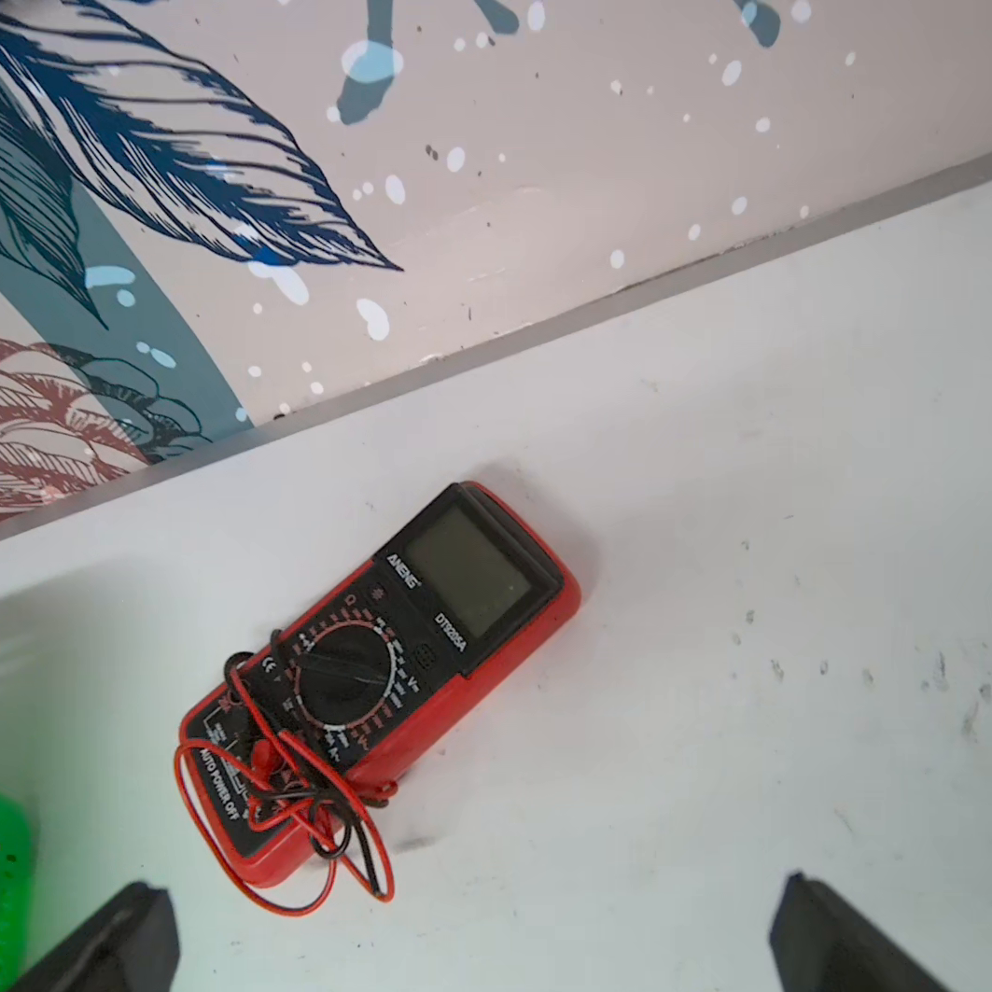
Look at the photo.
Operator: Looking at the gripper, is the red multimeter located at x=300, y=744 off to its left or its right? Use a full sentence.
Robot: To reach the red multimeter, the hand has to go left.
Operator: Along the approach direction, how far is the red multimeter past the fingertips? Use a full sentence.
Robot: In the pointing direction, the distance still to close between the jaws and the red multimeter is 14 cm.
